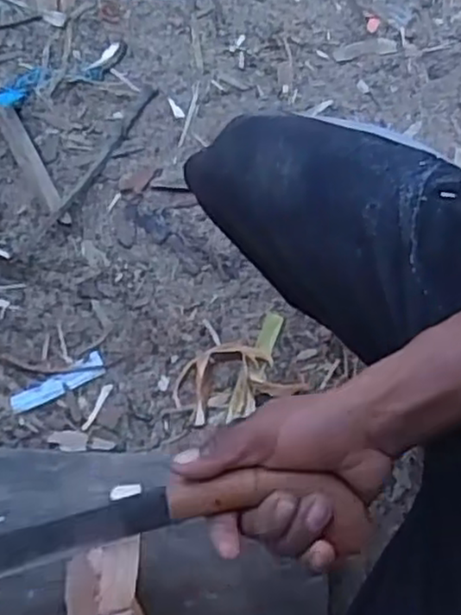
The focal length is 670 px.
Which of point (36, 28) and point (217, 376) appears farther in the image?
point (36, 28)

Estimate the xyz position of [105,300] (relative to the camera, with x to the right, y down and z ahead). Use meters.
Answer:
(-0.143, -0.014, 0.822)

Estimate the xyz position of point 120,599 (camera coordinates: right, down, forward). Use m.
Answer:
(-0.065, 0.175, 0.474)

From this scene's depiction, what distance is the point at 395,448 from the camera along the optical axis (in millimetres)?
431

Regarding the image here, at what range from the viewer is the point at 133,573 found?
48.2cm

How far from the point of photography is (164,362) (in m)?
0.80

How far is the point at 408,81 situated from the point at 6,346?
0.59 metres

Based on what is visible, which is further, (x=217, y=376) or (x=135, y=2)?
(x=135, y=2)

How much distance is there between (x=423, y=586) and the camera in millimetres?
501

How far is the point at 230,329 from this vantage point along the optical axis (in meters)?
0.80

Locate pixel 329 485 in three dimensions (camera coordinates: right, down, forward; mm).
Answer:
(60, 101, 422)

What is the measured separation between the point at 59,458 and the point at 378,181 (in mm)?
411

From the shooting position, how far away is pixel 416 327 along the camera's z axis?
1.676ft

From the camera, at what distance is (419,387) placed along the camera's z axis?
42.2 centimetres

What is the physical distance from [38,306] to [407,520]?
19.52 inches

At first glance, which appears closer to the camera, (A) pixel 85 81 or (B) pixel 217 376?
(B) pixel 217 376

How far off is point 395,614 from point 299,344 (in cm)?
33.3

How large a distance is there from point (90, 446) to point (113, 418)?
35mm

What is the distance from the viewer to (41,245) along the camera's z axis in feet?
2.74

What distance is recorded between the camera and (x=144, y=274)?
824mm

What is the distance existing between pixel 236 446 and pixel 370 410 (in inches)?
3.25
